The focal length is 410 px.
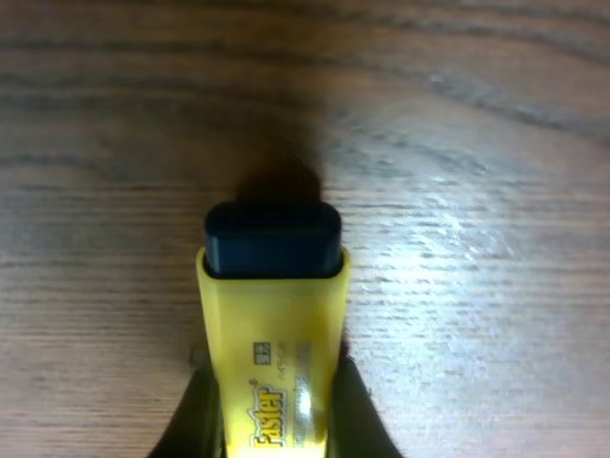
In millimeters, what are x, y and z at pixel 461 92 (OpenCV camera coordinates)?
(24, -21, 65)

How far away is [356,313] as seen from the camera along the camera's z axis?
89 mm

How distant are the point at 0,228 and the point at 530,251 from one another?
0.101 m

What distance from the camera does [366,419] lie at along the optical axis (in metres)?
0.066

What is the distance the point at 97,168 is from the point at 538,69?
0.072 meters

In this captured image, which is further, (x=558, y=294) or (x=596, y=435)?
(x=596, y=435)

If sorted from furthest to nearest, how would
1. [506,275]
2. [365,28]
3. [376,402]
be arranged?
[376,402]
[506,275]
[365,28]

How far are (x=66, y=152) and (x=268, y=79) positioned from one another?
0.118ft

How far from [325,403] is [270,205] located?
0.035 m

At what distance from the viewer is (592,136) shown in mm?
71

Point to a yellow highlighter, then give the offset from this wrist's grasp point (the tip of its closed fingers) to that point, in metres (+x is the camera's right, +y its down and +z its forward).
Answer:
(275, 344), offset (0.002, -0.015, -0.026)

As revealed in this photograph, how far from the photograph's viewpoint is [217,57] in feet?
0.198

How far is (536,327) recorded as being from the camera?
0.309 ft

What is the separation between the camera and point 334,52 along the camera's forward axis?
6.1 centimetres

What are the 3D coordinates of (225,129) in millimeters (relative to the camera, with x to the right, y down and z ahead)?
(-13, -16, 66)

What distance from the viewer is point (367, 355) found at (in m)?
0.096

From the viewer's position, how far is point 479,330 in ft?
0.307
